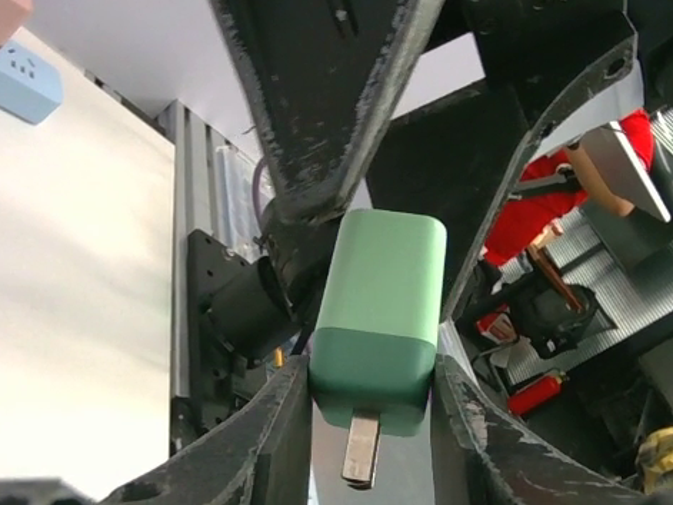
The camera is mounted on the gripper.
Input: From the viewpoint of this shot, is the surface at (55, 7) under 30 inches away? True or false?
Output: true
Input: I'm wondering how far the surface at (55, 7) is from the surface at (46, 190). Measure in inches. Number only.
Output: 10.2
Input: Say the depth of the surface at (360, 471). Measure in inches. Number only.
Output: 4.7
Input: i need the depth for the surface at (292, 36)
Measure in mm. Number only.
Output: 124
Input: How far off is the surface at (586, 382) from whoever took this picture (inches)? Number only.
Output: 159.5
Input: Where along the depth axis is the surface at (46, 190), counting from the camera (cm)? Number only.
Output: 42.6
